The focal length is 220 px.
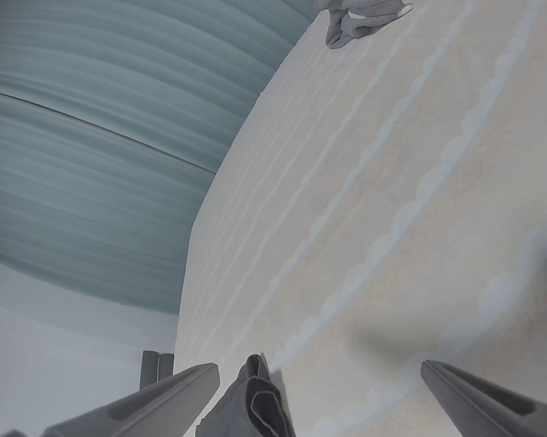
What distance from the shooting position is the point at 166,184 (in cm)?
157.3

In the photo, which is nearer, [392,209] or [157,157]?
[392,209]

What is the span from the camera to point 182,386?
0.205ft

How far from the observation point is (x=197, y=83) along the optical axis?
4.243 feet

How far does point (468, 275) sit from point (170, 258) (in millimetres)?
2090

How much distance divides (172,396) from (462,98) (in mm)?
232

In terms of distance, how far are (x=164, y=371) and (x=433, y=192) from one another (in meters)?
2.429

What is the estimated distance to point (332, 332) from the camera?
0.471ft

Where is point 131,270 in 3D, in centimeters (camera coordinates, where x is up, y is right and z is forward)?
(-42.4, -131.2, 185.4)

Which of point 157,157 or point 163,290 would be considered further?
point 163,290

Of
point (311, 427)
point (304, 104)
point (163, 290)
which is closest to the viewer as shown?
point (311, 427)

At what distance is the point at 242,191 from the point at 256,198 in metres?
0.130

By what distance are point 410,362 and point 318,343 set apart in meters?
0.077

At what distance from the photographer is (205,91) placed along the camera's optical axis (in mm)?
1328

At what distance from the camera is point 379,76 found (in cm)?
22.0

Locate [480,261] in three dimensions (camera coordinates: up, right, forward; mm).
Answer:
(-17, 100, 77)

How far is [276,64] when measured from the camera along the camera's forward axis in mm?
1309

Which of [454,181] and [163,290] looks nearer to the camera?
[454,181]

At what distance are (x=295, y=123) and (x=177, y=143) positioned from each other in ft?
4.255

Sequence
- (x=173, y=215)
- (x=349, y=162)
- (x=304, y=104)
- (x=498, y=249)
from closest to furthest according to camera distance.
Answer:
1. (x=498, y=249)
2. (x=349, y=162)
3. (x=304, y=104)
4. (x=173, y=215)

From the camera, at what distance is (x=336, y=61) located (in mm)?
363

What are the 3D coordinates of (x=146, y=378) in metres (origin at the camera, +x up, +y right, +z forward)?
(-1.360, -1.225, 1.566)

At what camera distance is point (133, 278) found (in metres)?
1.892
